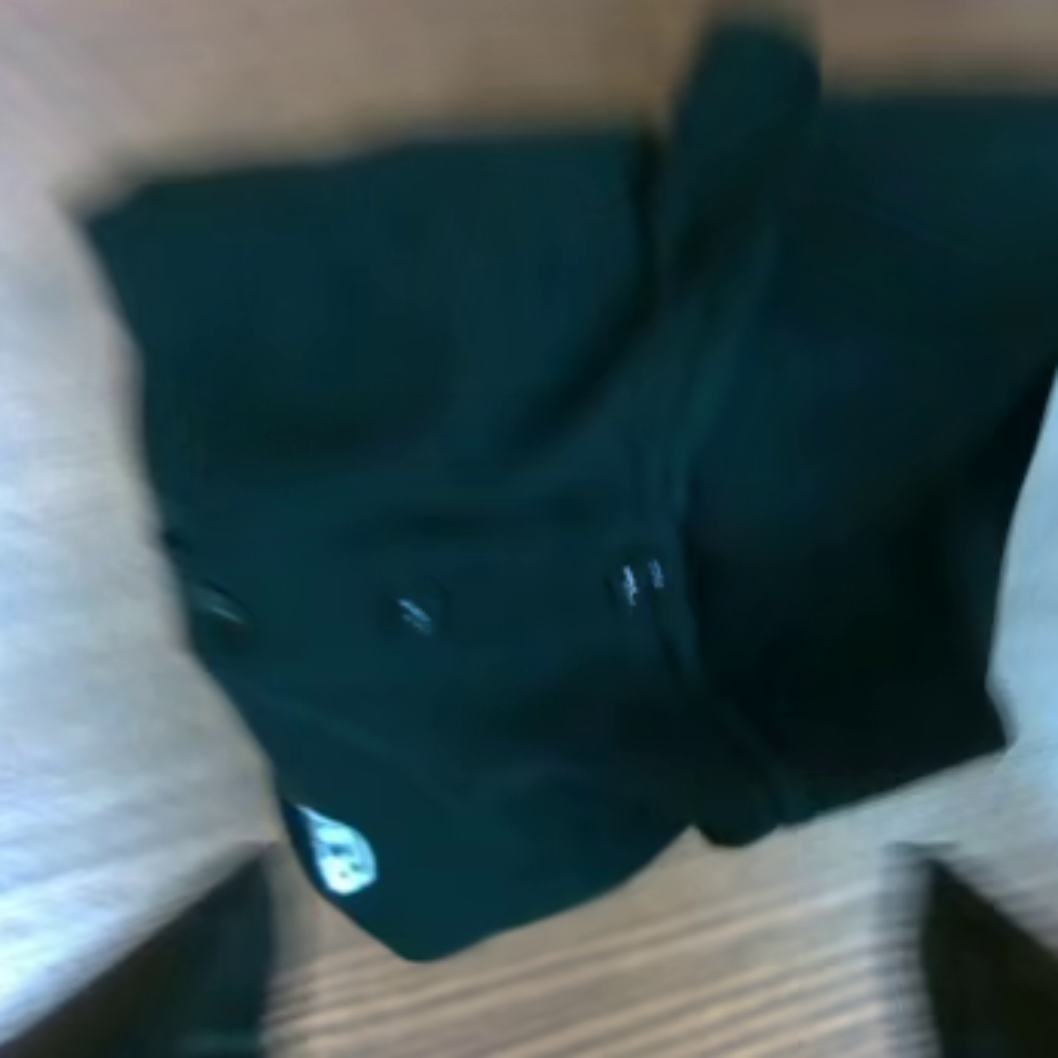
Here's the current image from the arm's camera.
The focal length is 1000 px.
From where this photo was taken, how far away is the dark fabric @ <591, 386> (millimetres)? Somewhere near 251 millimetres.
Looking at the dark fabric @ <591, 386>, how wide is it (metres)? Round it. Best guess: 0.25 metres.
